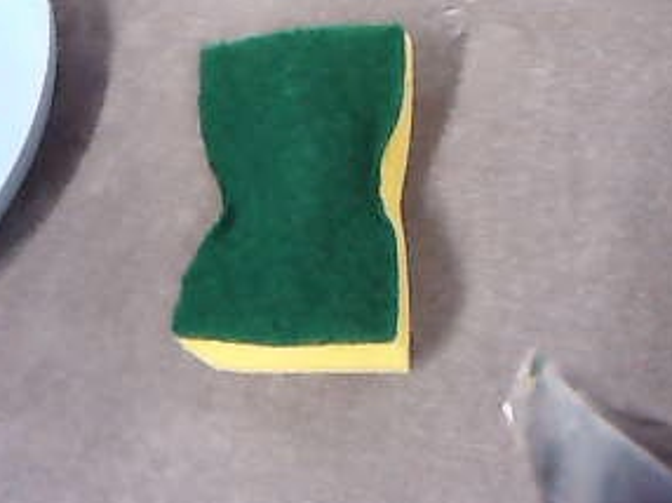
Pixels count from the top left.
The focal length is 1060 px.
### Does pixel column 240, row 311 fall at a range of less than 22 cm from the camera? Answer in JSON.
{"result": false}

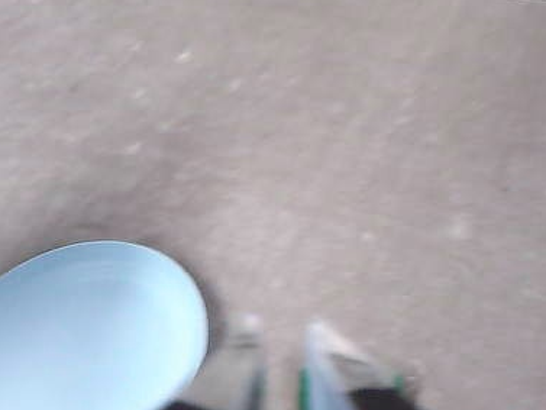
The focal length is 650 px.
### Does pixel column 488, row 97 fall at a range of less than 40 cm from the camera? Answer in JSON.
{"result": false}

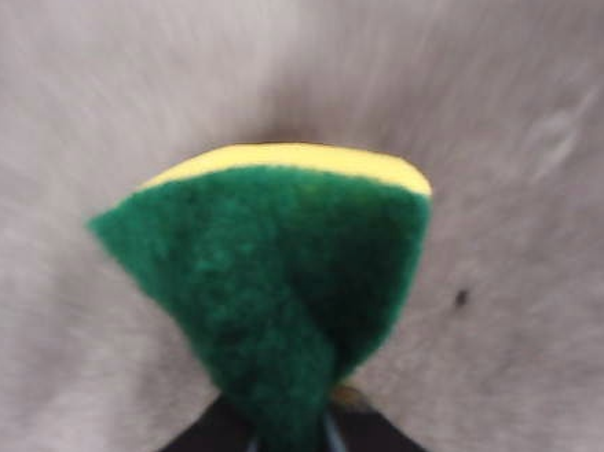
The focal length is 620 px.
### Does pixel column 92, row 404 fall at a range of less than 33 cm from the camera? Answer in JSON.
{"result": true}

